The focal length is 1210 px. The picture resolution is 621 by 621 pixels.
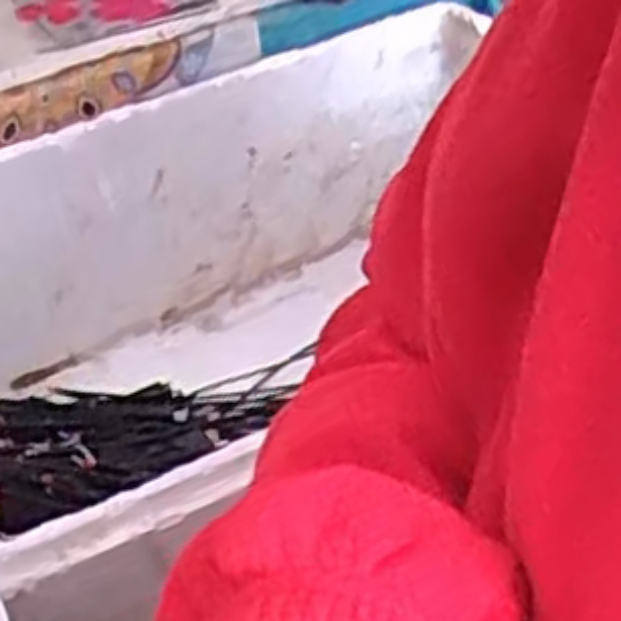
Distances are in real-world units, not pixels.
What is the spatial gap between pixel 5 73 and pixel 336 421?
1.732ft

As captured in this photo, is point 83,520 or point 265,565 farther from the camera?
point 83,520

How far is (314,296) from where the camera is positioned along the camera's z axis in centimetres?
99.4

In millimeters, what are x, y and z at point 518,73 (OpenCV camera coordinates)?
(50, -57, 292)

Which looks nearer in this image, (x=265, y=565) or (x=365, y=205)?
(x=265, y=565)

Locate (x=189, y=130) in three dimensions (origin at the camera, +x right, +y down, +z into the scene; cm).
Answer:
(-8.6, -12.8, 86.0)

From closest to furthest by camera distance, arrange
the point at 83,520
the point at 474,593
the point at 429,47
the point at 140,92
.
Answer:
the point at 474,593 → the point at 83,520 → the point at 140,92 → the point at 429,47

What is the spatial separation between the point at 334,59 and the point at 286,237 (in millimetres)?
149

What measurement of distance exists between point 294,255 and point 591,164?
2.366ft

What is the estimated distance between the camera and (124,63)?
0.839 m

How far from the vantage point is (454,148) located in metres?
0.312

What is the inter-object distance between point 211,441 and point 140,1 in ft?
1.166

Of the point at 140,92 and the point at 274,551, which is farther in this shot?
the point at 140,92

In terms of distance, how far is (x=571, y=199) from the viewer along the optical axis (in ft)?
0.889

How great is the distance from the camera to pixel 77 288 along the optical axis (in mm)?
875

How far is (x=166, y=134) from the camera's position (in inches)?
33.55

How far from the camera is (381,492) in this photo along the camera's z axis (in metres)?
0.307

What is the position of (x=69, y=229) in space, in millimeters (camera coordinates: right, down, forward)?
(-168, -56, 840)

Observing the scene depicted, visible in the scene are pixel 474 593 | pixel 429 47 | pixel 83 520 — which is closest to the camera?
pixel 474 593

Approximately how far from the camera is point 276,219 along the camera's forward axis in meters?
0.949

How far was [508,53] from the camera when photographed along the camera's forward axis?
0.972 feet

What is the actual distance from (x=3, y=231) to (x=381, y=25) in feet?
1.046

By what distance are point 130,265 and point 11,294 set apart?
9.4 cm
